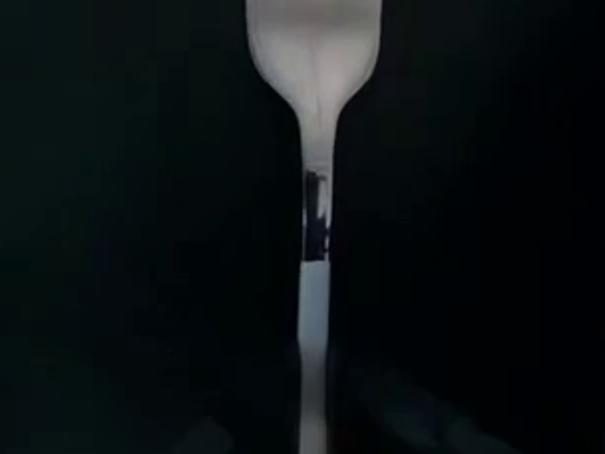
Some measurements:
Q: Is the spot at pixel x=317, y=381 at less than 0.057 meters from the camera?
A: no
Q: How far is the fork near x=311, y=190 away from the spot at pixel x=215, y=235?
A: 0.016 meters
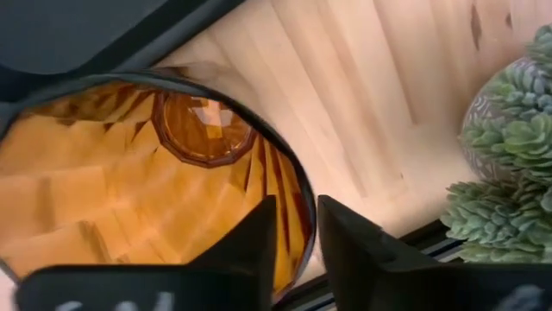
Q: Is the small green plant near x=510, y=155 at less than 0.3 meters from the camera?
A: yes
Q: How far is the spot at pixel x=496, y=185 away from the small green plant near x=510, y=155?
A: 0.020 meters
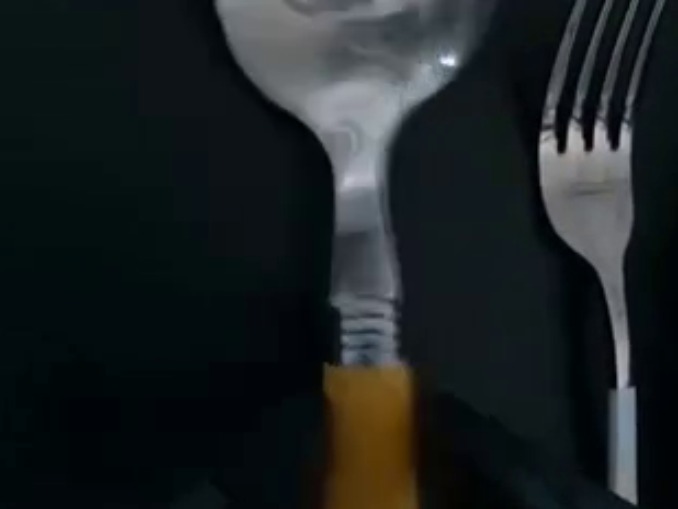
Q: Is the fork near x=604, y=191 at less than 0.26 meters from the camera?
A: yes
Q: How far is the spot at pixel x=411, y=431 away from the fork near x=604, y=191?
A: 0.063 meters
